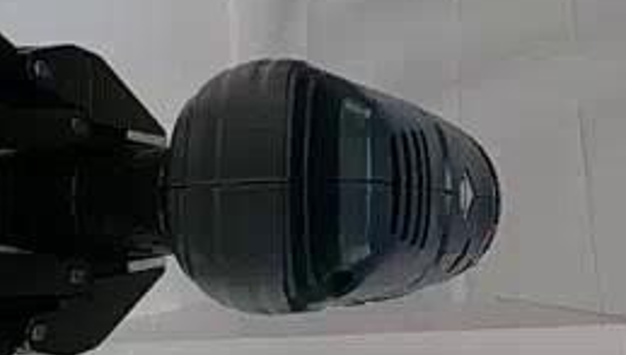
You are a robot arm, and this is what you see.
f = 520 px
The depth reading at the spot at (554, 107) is 914 mm.
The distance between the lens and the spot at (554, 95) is 919 mm.
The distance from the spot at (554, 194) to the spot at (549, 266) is 129 mm.
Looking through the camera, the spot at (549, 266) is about 855 mm away.
